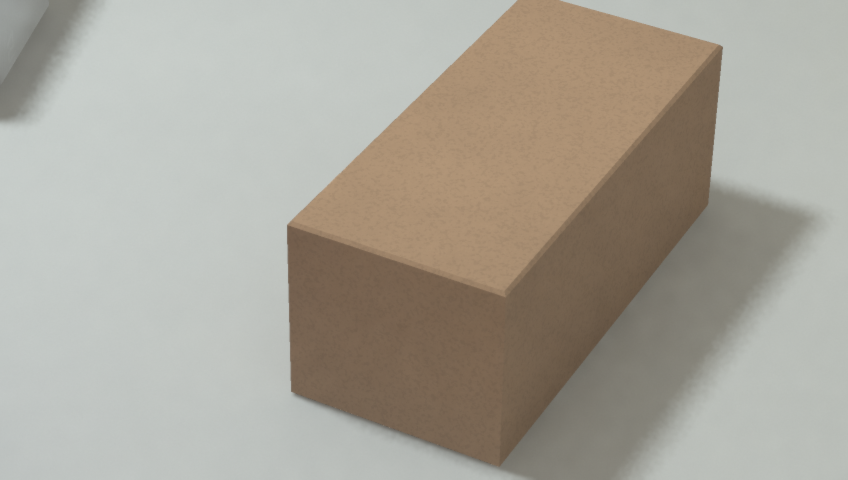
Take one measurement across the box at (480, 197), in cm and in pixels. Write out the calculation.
True size ≈ 7.3 cm
Edge pixels: (389, 125), (622, 310)
Size in the image = √((622 - 389)² + (310 - 125)²) = 298 px
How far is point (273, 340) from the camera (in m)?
0.587
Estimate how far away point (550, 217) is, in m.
0.545
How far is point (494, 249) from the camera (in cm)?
53.5
